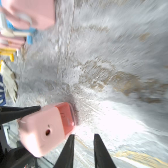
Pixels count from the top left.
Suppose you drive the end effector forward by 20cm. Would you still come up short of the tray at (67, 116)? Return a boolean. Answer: false
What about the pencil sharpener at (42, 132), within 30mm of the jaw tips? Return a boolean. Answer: false
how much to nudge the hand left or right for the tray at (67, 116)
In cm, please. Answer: Maybe 3.4cm to the left.
